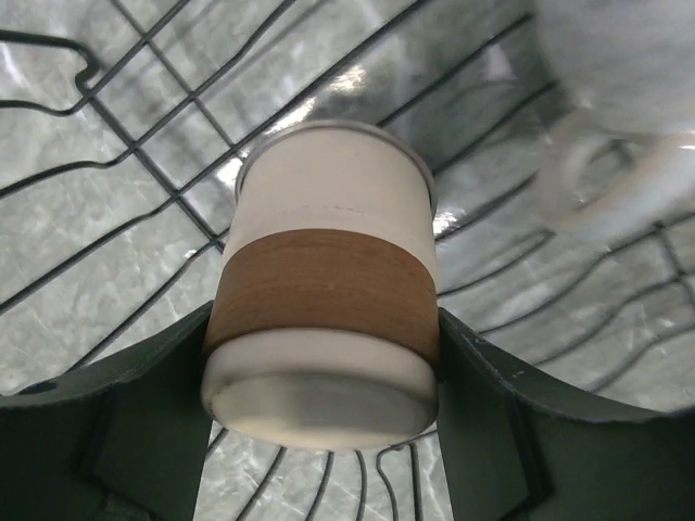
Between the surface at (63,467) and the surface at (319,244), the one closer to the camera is the surface at (63,467).
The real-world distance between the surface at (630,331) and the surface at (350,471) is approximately 199 mm.
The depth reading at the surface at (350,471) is 297 mm.
